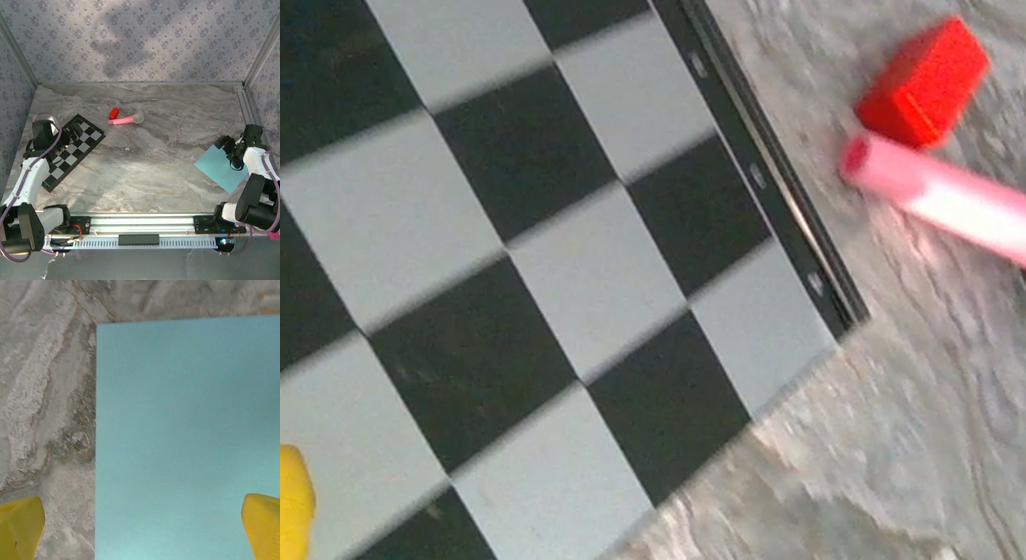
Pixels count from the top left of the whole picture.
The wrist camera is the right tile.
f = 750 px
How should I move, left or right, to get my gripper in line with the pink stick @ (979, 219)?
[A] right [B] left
A
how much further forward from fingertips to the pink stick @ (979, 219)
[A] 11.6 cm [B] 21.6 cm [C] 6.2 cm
B
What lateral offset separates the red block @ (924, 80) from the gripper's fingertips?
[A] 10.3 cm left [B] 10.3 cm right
B
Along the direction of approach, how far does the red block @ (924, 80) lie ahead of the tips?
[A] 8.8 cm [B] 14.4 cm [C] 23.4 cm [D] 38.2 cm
C
